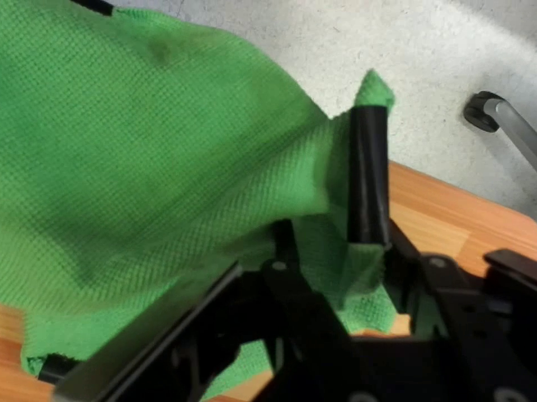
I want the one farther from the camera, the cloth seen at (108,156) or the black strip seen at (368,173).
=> the cloth
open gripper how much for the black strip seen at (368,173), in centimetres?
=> about 1.3 centimetres
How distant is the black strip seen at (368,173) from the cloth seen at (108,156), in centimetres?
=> about 9.7 centimetres
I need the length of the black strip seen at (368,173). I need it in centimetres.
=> about 4.6 centimetres
